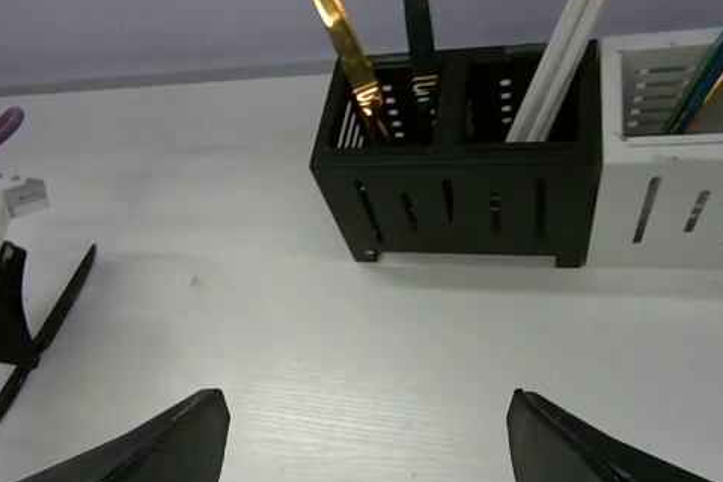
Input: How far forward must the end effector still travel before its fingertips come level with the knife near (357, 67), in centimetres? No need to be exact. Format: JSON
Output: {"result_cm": 34}
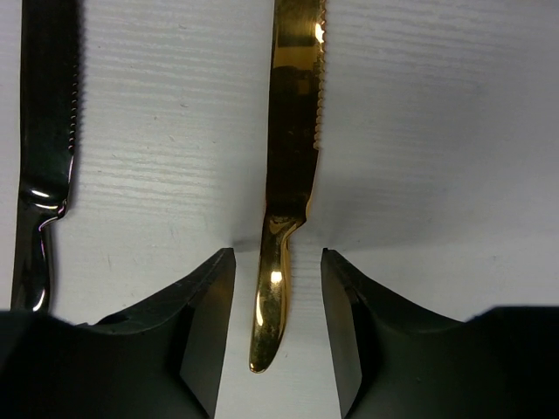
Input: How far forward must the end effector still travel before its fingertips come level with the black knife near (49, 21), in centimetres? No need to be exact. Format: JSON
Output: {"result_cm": 3}
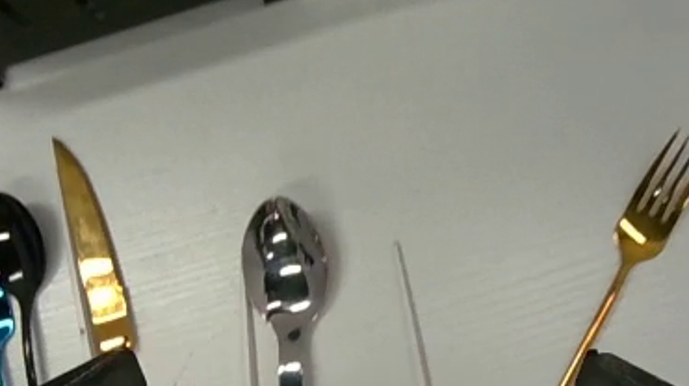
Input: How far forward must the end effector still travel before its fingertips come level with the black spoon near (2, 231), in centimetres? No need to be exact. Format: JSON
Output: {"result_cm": 16}
